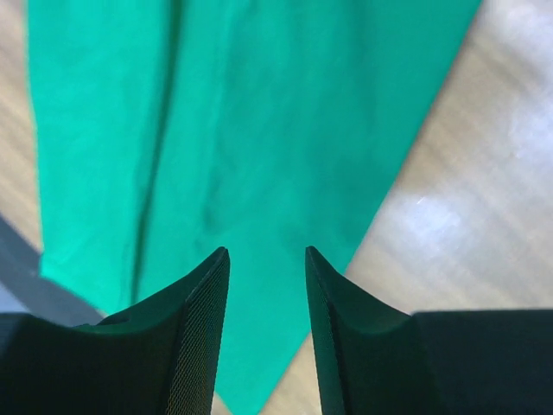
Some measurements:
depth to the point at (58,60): 22.9 centimetres
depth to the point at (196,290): 9.6 centimetres
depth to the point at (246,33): 16.8 centimetres
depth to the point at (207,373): 10.1 centimetres
